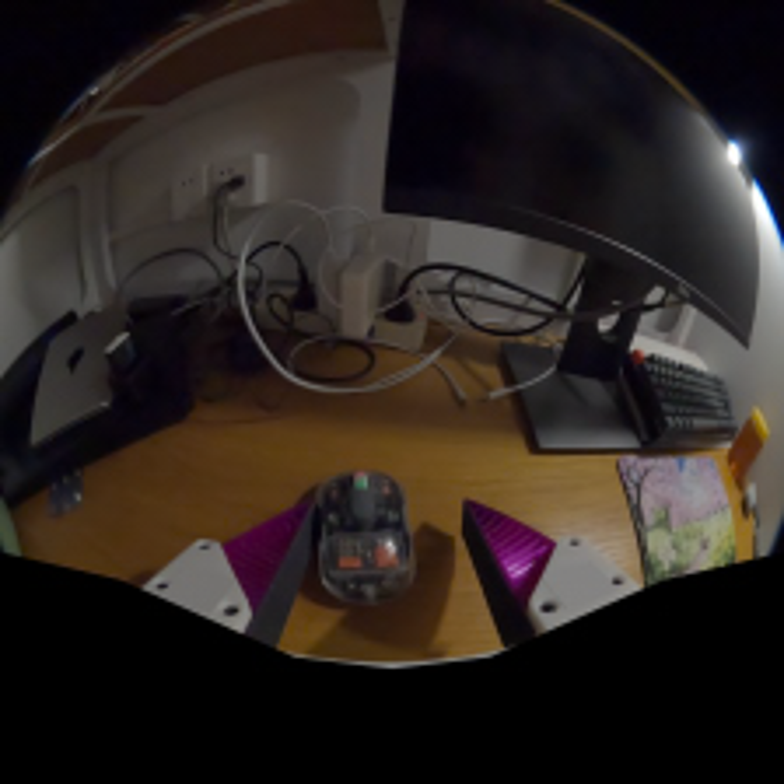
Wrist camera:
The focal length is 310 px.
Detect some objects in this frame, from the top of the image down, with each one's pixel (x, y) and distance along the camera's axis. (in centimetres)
- white wall socket: [253, 169], 31.0 cm
- white wall socket: [187, 190], 31.2 cm
- white power adapter: [362, 281], 29.4 cm

